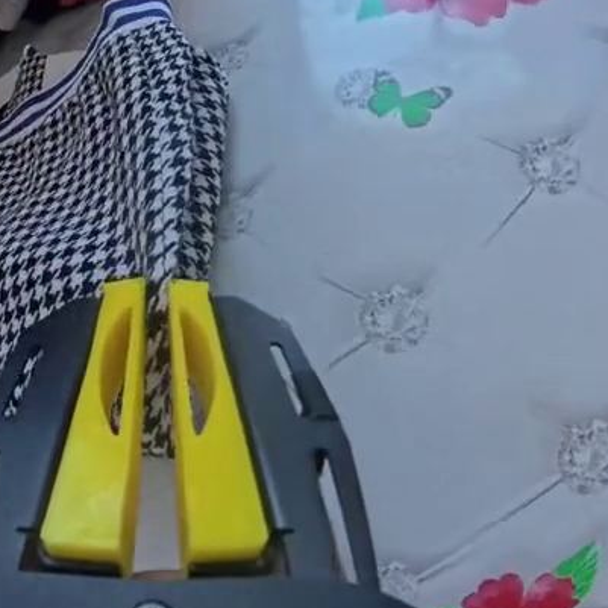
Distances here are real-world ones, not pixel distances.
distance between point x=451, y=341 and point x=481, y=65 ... 15.6 cm
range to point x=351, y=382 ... 21.7 cm
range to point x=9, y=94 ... 35.5 cm
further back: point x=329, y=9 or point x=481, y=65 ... Point x=329, y=9
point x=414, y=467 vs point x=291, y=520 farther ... Point x=414, y=467
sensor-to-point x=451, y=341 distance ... 20.8 cm
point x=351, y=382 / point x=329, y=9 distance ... 24.5 cm
